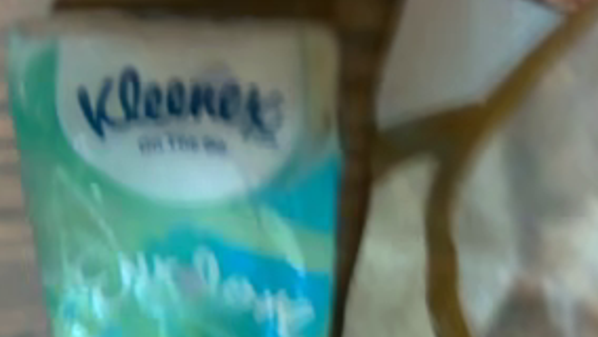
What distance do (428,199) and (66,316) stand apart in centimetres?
6.3

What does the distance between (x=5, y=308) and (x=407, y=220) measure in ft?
0.29

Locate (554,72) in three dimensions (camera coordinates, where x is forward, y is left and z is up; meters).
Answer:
(0.077, -0.027, 0.010)

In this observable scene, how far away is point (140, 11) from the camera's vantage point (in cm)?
12.3

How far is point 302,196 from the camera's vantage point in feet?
0.35

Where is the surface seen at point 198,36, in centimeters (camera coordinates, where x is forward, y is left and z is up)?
(10.0, 1.5, 1.9)

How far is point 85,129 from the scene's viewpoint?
10.0 cm

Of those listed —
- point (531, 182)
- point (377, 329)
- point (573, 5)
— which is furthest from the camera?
point (377, 329)

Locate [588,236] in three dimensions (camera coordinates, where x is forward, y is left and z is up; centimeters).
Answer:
(10.1, -4.0, -1.0)

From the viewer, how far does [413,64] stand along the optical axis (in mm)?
85

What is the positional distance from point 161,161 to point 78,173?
1.4 cm

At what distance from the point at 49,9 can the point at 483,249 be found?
8.5 centimetres

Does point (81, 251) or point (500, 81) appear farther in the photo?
point (81, 251)

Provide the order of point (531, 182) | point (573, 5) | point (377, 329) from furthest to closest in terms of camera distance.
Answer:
point (377, 329), point (531, 182), point (573, 5)

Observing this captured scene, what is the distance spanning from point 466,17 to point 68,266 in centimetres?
7.2

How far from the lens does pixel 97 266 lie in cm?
10.9

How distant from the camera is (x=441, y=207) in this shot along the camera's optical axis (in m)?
0.10

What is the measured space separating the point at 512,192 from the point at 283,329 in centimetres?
4.3

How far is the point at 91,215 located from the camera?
0.345 feet

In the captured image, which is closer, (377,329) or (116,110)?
(116,110)

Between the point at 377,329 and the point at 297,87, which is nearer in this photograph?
the point at 297,87

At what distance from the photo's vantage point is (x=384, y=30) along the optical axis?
5.15 inches

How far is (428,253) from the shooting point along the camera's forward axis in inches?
4.43
